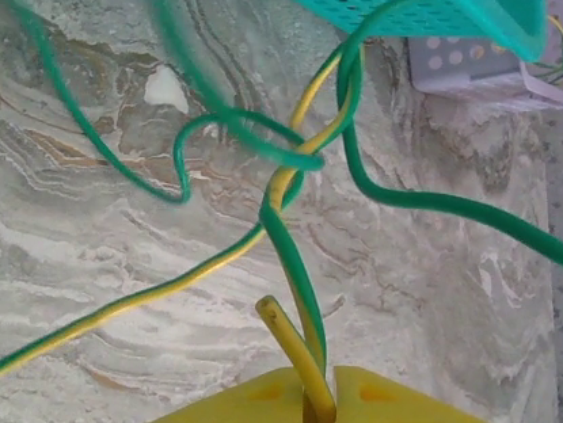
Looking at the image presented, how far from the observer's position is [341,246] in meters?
0.304

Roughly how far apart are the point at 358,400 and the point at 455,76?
1.063 ft

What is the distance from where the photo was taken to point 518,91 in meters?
0.374

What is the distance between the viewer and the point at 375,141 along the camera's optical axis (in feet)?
1.115

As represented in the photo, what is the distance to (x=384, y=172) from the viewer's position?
34.7 centimetres

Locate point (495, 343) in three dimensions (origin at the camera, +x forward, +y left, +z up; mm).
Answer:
(480, -197, -121)

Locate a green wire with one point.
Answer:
[521, 228]

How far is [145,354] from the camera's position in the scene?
0.203m

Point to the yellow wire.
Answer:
(277, 331)

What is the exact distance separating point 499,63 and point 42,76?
27.5 centimetres

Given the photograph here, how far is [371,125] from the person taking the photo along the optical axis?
13.26 inches

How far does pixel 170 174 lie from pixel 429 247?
0.235m

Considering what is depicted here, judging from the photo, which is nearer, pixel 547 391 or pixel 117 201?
pixel 117 201

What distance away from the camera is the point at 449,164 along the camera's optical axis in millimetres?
428

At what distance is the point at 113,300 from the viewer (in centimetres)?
19.4

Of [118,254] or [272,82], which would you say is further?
[272,82]

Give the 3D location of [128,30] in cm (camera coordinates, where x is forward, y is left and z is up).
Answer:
(20.5, 5.9, 6.9)

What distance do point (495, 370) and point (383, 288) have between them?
217 millimetres

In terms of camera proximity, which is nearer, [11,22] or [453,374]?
[11,22]
